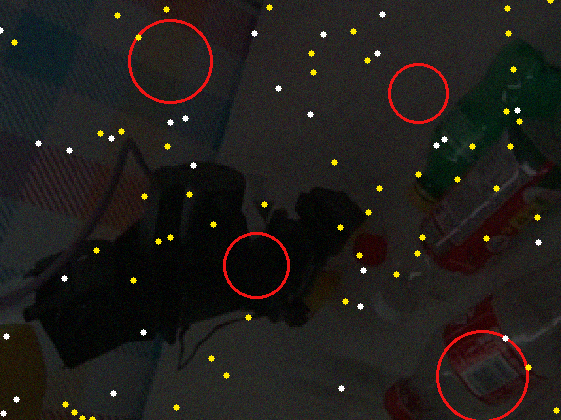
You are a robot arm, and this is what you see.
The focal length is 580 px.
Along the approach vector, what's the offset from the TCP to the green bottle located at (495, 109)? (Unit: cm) 33.7
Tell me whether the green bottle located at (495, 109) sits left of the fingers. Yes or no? No
